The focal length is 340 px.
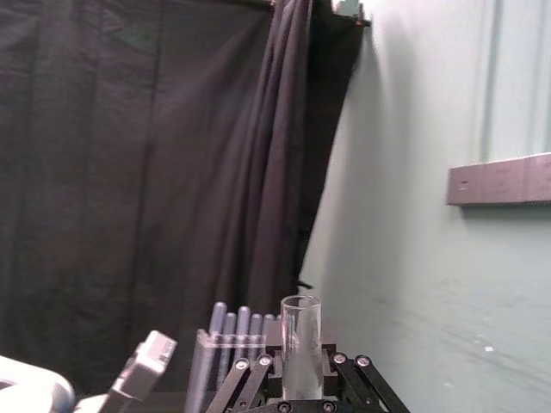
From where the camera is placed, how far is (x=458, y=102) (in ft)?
2.782

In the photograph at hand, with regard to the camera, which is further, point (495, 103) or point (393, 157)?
point (393, 157)

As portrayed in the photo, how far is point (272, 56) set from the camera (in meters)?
1.139

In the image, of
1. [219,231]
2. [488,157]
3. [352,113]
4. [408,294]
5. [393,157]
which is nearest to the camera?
[488,157]

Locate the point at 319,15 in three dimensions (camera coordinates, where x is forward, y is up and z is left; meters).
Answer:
(1.205, 0.703, -0.147)

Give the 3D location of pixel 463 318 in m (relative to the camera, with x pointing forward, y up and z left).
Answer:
(0.746, -0.237, -0.410)

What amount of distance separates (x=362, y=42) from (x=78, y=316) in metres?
1.437

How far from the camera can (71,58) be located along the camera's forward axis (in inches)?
44.51

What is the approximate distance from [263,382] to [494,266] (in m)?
0.723

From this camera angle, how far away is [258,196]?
1.027 m

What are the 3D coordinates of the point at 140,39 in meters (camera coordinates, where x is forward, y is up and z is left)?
(1.177, 0.606, 0.483)

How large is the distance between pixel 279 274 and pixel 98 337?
68.3cm

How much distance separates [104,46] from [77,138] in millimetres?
331

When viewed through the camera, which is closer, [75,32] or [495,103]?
[495,103]

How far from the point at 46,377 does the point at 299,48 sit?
991 mm

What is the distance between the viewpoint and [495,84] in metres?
0.756

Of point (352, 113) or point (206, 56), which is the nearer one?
point (206, 56)

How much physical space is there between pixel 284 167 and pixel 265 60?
17.52 inches

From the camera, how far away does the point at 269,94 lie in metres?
1.060

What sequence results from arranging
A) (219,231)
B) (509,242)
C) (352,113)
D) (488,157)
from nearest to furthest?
(509,242), (488,157), (219,231), (352,113)

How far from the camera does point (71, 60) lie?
3.711 feet

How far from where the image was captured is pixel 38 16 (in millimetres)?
1114

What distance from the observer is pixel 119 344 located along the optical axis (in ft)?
3.751
